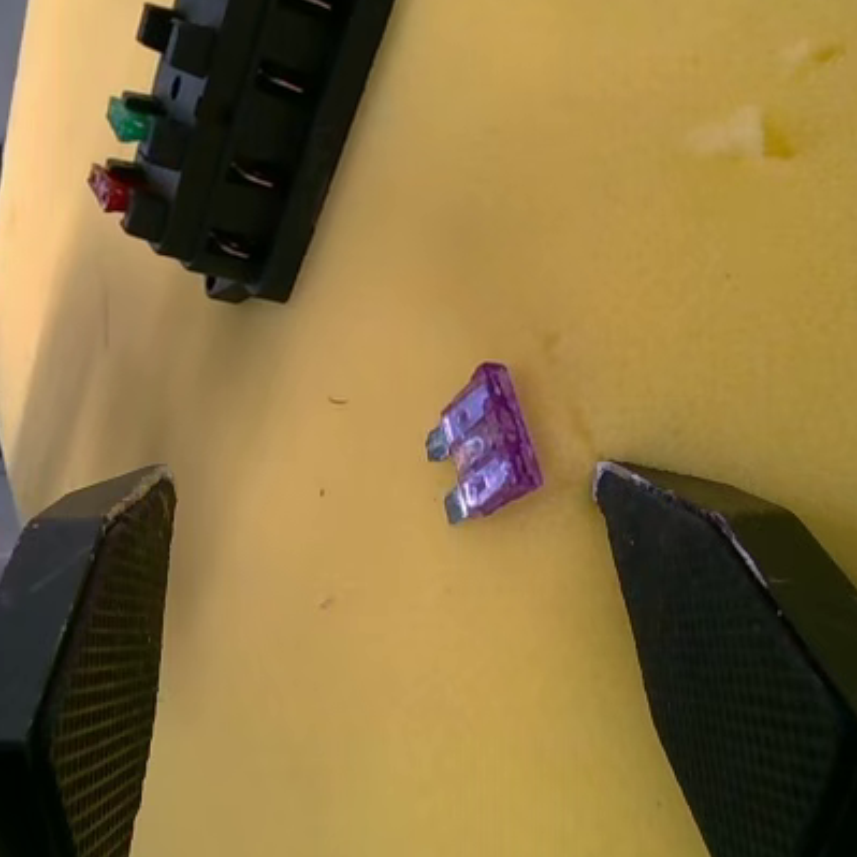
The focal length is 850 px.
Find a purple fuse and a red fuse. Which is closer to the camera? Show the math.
Purple fuse: pixel (484, 441), depth ~ 11.5 cm
Red fuse: pixel (106, 187), depth ~ 17.1 cm
Compare the depths: 11.5 < 17.1
Closer: purple fuse
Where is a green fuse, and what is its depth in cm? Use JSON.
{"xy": [134, 121], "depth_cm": 16.4}
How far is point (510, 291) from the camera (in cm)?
11.7
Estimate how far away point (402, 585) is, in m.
0.130
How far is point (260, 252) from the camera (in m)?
0.172
